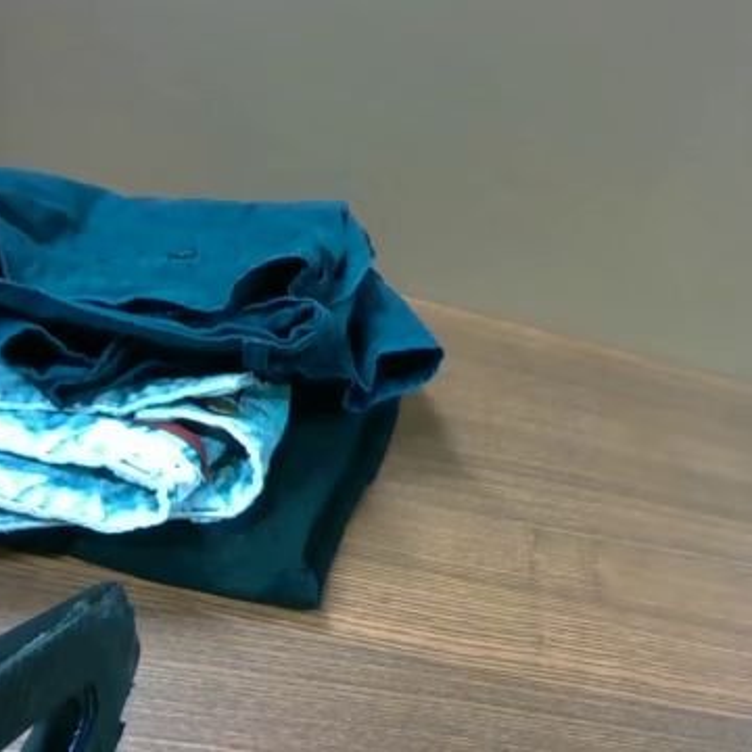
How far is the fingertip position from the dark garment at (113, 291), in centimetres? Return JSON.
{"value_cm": 26.4}
